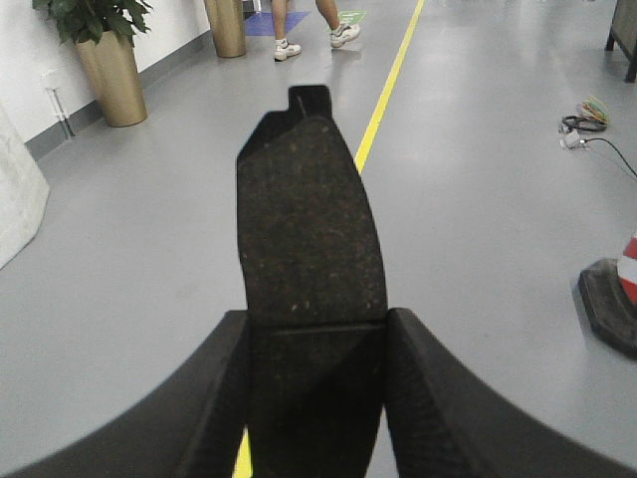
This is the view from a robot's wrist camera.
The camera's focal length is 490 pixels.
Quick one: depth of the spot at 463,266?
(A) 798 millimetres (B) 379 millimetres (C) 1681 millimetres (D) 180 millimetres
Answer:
C
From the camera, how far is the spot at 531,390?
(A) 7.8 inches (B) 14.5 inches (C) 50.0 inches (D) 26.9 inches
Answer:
C
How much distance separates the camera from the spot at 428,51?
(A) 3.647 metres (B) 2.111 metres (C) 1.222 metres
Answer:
A
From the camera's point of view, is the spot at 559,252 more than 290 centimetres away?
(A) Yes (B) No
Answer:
B
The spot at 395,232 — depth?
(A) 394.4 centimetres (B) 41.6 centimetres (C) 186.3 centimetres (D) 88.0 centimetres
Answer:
C
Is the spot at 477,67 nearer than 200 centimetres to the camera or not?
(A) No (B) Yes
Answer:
A
